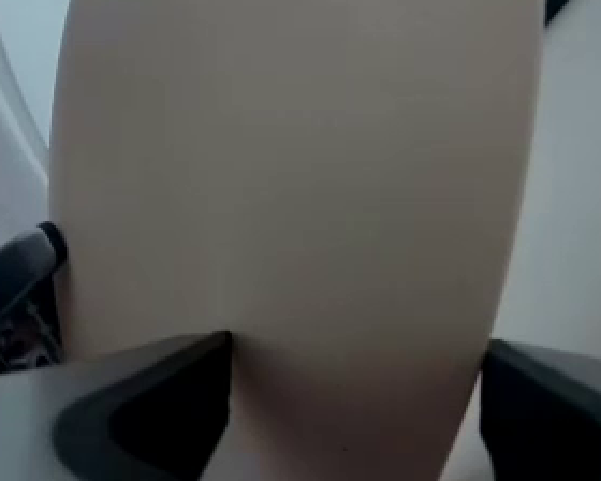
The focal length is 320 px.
the box seen at (303, 187) distance from lens: 3.1 in
the surface at (344, 394) distance from lens: 3.3 in
the surface at (59, 241) distance from lens: 6.5 in
the surface at (563, 166) distance from lens: 6.6 in
the surface at (563, 22) distance from lens: 6.5 in
the surface at (159, 7) distance from lens: 3.7 in
camera-to-surface at (584, 5) distance: 5.3 in
camera depth of the surface at (204, 200): 3.8 in
